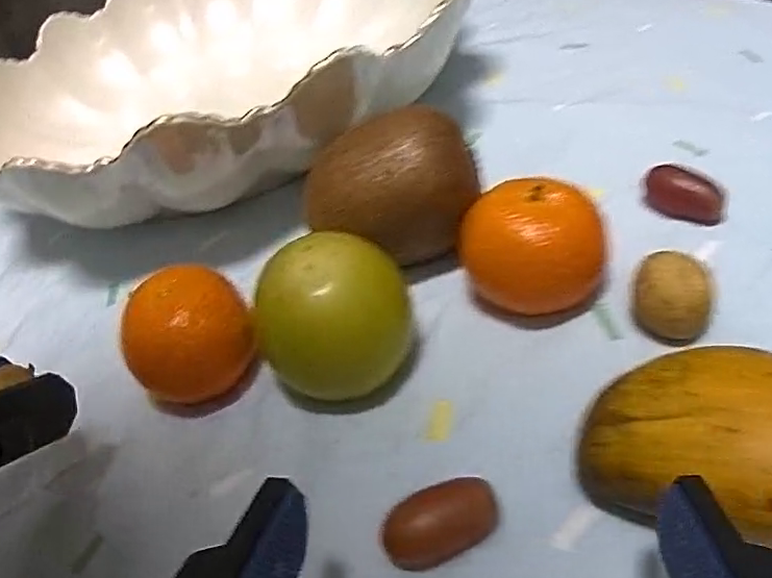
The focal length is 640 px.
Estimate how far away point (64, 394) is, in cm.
15.2
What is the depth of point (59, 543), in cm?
15.7
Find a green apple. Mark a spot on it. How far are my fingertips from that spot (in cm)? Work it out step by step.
Where the fingertips would meet: pixel (486, 495), depth ≈ 12.9 cm
Green apple: pixel (329, 306), depth ≈ 16.8 cm
Ahead = object depth − fingertip depth = 16.8 − 12.9 = 3.9 cm
Right of the fingertips ≈ -4.1 cm
Down from the fingertips ≈ -3.9 cm
Distance = √(ahead² + right² + down²) = √(3.9² + (-4.1)² + (-3.9)²) = 6.9 cm
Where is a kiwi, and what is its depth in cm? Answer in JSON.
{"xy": [394, 183], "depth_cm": 20.0}
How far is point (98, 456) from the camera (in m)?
0.18
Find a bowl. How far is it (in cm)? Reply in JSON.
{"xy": [202, 85], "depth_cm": 35.7}
